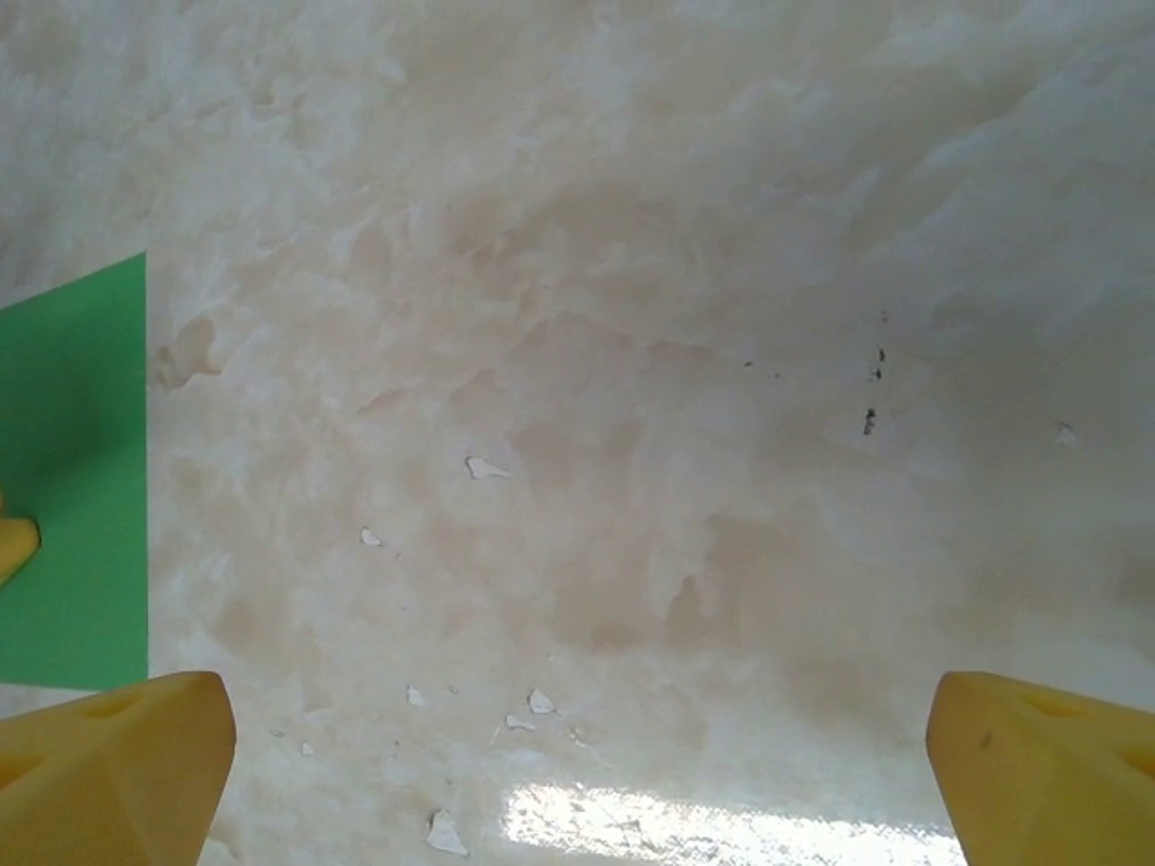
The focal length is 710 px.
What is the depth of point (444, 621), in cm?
22.7
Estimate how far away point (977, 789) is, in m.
0.085
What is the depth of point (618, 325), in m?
0.204
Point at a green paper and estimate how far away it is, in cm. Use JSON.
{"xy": [74, 464], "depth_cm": 33.5}
